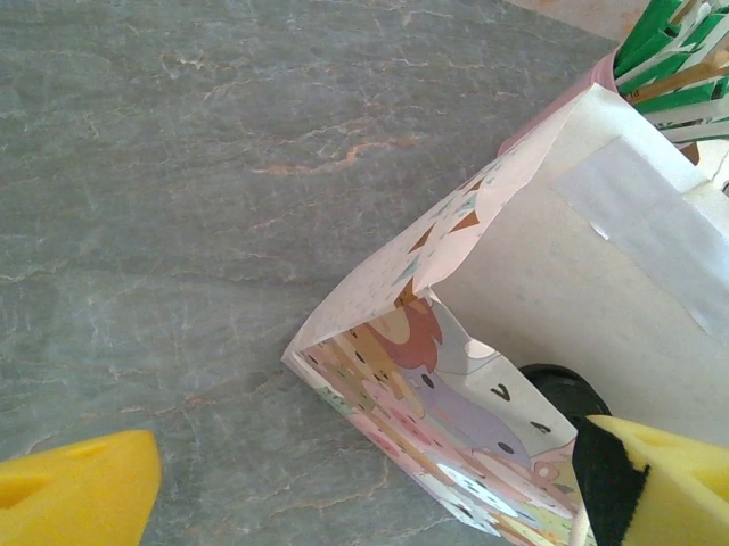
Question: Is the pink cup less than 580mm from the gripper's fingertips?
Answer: Yes.

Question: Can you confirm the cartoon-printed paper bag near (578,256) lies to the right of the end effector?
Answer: Yes.

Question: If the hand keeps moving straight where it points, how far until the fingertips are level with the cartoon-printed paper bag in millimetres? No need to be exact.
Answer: 149mm.

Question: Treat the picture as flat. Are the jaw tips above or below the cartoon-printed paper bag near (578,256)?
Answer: Below.

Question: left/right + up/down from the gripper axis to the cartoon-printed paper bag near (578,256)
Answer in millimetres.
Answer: Right by 112mm, then down by 22mm.

